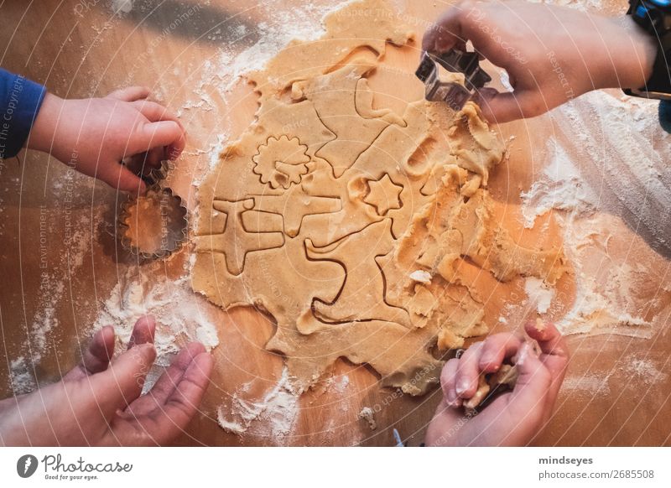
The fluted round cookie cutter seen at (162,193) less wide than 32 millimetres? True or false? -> False.
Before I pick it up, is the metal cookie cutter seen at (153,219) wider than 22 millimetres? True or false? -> True.
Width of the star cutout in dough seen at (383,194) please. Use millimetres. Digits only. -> 26
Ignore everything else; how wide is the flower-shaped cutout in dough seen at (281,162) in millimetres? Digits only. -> 35
